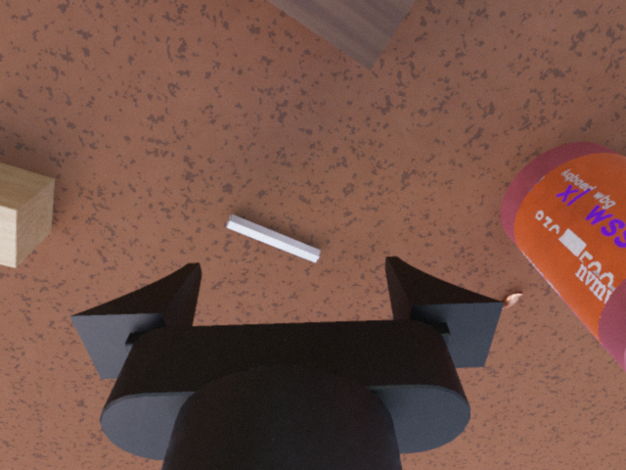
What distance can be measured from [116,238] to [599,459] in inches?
16.68

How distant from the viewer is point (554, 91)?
177mm

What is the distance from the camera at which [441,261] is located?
224 mm

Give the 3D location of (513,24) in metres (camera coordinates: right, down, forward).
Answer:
(0.081, -0.085, 0.162)

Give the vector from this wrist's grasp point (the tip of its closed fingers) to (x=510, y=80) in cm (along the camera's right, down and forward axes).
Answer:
(9.5, -8.0, -0.5)

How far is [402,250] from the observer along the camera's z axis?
0.718 feet

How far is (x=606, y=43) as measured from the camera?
0.167 meters

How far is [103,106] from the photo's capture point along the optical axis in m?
0.171

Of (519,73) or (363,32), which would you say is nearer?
(363,32)

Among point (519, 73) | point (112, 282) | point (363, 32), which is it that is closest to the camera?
point (363, 32)

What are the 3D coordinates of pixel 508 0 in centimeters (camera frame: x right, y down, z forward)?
(7.7, -9.2, 15.7)

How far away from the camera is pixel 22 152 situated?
0.591ft

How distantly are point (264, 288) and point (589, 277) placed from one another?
0.154 m

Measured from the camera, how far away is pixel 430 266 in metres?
0.226

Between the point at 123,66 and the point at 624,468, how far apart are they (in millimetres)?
491

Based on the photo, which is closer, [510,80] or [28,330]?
[510,80]

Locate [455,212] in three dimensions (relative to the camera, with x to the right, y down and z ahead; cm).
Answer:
(7.4, -1.1, 20.8)

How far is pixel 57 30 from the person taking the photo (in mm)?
155

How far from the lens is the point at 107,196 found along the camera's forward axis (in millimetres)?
194

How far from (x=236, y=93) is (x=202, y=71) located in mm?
16

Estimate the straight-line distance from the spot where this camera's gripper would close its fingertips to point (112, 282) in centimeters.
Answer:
11.1

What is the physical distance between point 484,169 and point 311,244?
0.094m

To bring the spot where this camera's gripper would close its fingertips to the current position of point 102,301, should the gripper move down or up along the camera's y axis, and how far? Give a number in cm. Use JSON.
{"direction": "down", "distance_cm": 2.4}

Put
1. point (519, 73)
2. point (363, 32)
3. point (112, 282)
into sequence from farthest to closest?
point (112, 282)
point (519, 73)
point (363, 32)

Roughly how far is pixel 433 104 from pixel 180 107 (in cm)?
11.1

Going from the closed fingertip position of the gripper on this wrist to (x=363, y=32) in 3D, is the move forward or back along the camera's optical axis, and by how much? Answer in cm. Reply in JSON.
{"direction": "back", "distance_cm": 5.7}

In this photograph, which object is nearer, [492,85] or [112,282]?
[492,85]
